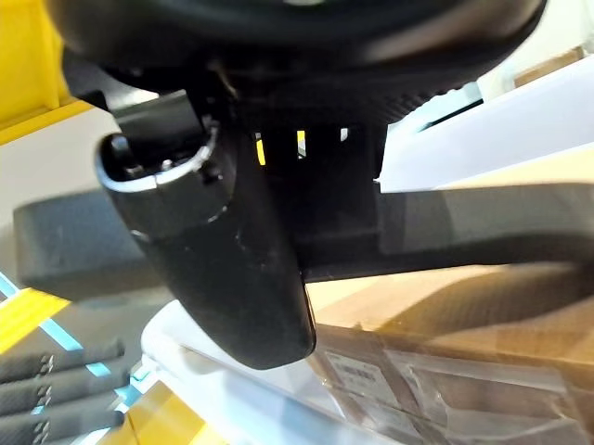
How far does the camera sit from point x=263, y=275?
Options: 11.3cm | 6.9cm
6.9cm
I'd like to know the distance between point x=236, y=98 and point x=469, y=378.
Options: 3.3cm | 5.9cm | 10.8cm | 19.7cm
10.8cm
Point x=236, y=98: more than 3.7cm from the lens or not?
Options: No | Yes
Yes
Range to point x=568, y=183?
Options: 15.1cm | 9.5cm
9.5cm
